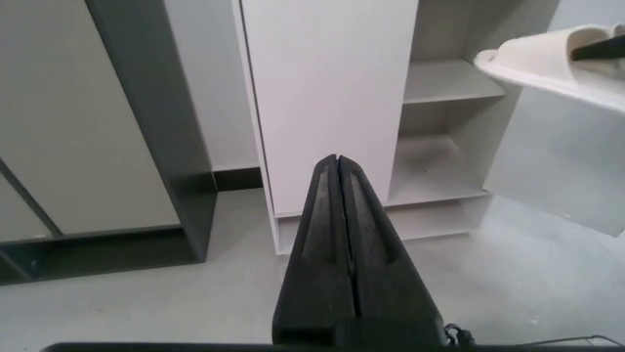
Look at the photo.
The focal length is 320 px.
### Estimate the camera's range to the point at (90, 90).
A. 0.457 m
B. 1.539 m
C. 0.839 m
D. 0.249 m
A

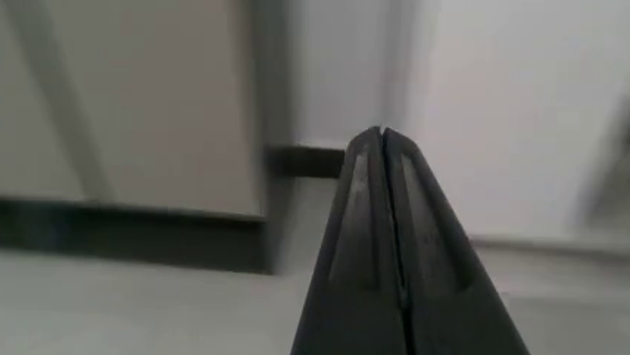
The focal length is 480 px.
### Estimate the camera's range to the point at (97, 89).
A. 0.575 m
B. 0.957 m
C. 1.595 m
A

